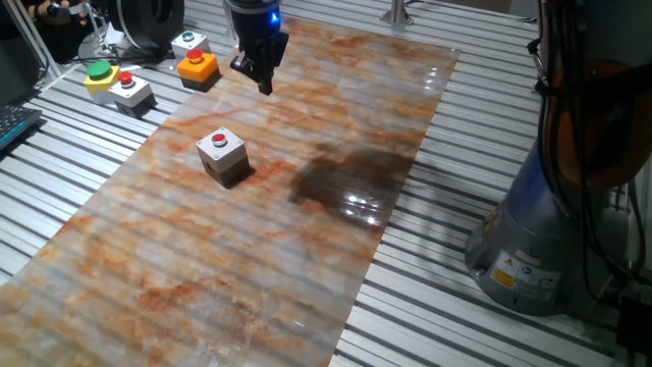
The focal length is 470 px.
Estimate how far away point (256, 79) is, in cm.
78.1
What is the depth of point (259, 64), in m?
0.781
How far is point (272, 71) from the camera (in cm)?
81.2
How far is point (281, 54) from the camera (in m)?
0.812
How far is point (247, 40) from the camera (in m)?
0.726
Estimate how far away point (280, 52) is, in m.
0.807
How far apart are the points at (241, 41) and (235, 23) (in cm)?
2.7
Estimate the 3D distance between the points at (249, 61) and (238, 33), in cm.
6.8
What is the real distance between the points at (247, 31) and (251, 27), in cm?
1.1
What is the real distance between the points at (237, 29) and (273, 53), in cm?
8.1
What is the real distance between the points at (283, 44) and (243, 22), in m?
0.112
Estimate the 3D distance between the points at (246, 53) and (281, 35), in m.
0.093
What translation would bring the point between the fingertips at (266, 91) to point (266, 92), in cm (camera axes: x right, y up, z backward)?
0.2, -0.5, 1.4
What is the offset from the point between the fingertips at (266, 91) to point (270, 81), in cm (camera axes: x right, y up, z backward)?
1.0, 1.4, 2.0
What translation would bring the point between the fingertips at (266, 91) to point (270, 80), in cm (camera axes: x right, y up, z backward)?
1.0, 1.5, 2.2
